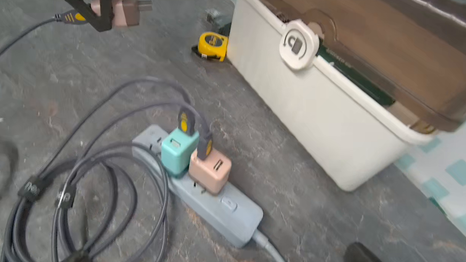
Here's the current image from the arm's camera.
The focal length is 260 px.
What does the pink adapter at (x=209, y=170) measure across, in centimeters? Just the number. 4.5
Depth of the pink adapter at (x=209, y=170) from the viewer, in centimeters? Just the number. 25.9
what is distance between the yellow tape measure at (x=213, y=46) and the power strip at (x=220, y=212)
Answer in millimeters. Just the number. 298
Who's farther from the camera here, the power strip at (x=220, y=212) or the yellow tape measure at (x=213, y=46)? yellow tape measure
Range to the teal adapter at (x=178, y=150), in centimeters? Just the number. 26.4
